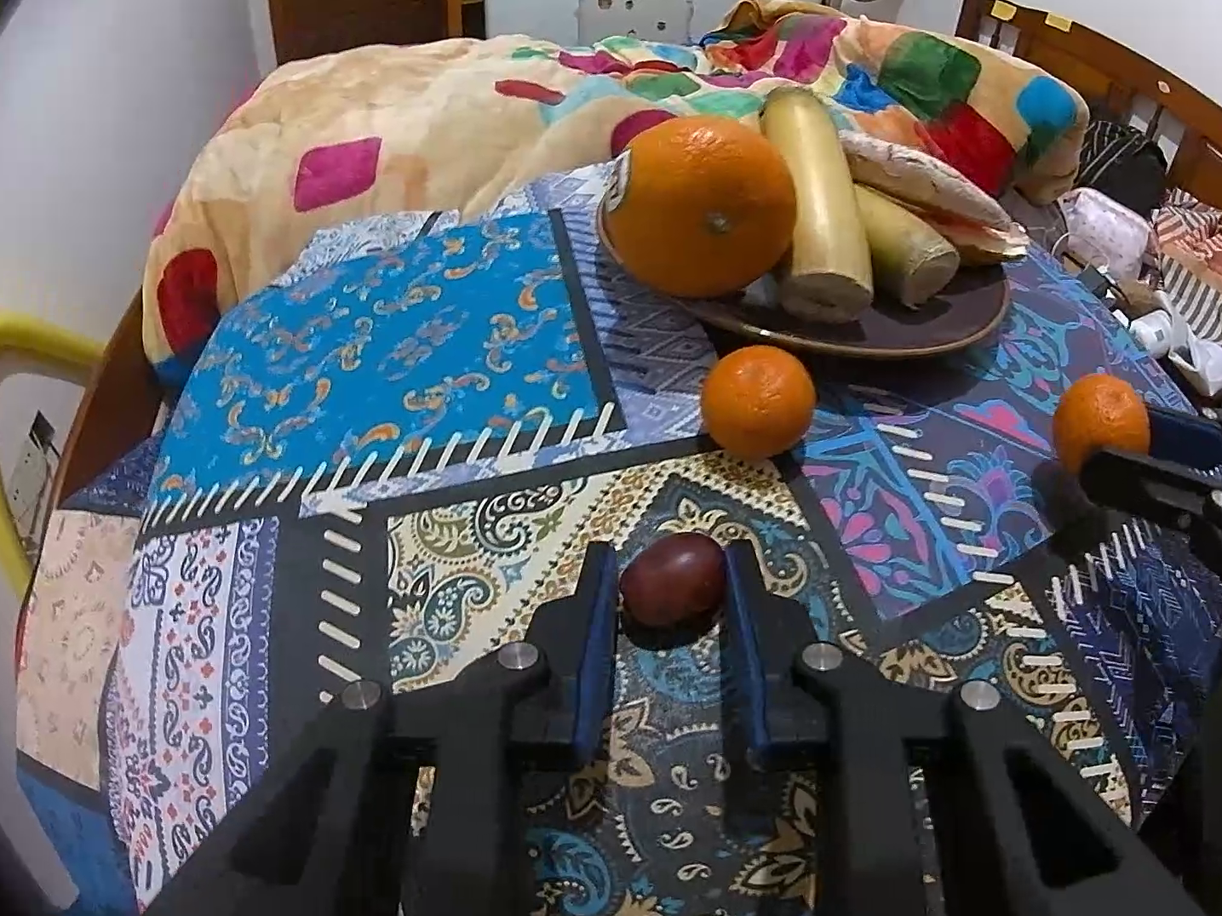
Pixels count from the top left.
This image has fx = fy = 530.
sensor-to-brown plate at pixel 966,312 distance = 8 inches
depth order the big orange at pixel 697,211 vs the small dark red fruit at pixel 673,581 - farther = the big orange
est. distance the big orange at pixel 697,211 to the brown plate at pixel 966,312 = 5 inches
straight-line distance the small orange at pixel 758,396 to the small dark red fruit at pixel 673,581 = 2 inches
